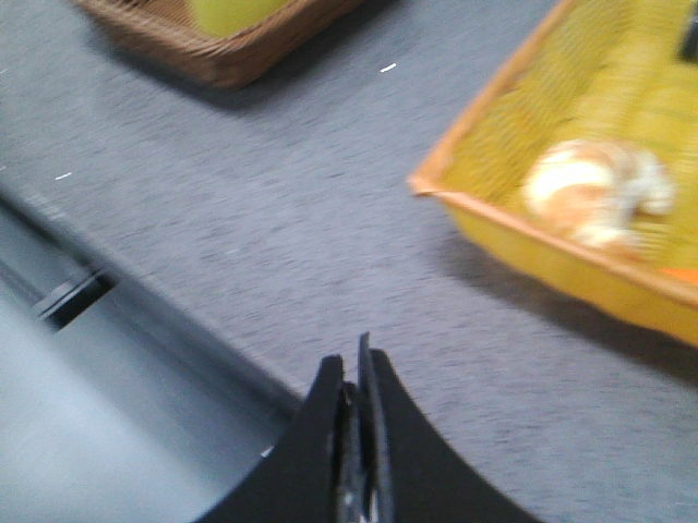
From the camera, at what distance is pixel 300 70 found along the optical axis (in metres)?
0.503

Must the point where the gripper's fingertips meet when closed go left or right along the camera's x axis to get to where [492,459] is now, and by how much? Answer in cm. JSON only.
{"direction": "right", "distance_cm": 7.1}

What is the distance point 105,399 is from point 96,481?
0.168 metres

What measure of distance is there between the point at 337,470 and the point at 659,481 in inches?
10.14

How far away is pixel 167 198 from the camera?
1.313 feet

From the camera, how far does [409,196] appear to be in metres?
0.396

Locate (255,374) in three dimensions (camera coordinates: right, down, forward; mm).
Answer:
(-54, 75, 322)

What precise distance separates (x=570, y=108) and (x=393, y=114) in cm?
14.5

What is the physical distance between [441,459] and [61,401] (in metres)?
1.298

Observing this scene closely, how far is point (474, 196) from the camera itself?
0.278m

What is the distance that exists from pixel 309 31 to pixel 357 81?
0.230ft

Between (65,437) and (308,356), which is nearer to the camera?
(308,356)

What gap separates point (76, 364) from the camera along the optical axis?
1.220 metres

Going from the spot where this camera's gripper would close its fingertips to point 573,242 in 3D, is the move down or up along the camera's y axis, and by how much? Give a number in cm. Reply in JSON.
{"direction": "up", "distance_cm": 3.5}

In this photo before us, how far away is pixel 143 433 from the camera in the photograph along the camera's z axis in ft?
3.660

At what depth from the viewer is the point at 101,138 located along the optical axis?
44.7cm

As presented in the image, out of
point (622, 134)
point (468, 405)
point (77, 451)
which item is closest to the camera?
point (468, 405)

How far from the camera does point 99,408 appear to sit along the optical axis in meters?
1.155

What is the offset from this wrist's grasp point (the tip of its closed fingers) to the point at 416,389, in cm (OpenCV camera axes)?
(3.6, 4.6, 18.1)

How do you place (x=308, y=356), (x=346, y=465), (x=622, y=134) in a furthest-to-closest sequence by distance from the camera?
(x=622, y=134) > (x=308, y=356) > (x=346, y=465)

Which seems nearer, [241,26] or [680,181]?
[680,181]

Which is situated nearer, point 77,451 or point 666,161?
point 666,161

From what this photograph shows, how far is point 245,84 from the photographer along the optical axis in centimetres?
48.2

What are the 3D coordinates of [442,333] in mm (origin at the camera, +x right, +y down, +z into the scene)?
(57, 51, 320)

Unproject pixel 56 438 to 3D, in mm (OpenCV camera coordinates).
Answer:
(-599, 392, 1121)

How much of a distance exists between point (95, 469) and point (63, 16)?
2.861 feet

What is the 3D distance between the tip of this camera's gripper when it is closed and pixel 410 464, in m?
0.044
